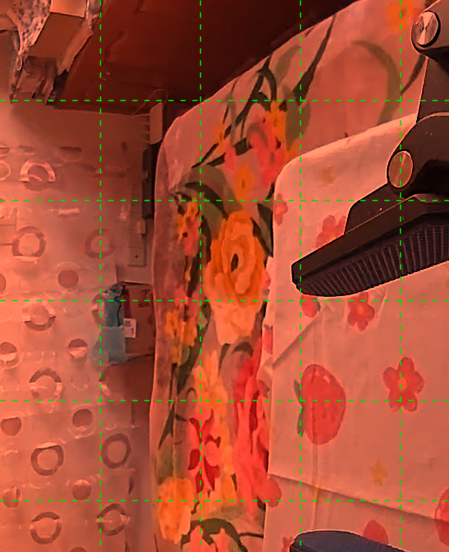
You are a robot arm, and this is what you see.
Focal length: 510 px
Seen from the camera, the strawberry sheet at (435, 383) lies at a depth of 0.36 m.
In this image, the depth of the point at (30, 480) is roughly 1.97 m.
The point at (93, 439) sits 2.13 m from the camera.
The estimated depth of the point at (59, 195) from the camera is 2.20 m.
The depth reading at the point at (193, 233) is 1.48 m.
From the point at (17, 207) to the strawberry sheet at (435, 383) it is 2.08 m.
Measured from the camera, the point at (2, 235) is 2.08 m away.
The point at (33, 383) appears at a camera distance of 2.06 m.
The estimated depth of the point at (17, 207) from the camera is 2.11 m.
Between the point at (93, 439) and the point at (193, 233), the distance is 1.17 m.
